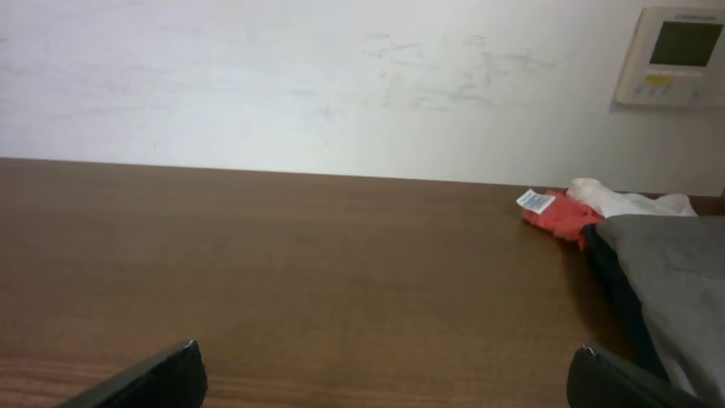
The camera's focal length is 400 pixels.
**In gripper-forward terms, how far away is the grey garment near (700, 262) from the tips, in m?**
0.246 m

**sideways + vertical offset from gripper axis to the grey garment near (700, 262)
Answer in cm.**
right: 29.1 cm, down: 11.9 cm

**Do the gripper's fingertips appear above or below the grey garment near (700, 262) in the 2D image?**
below

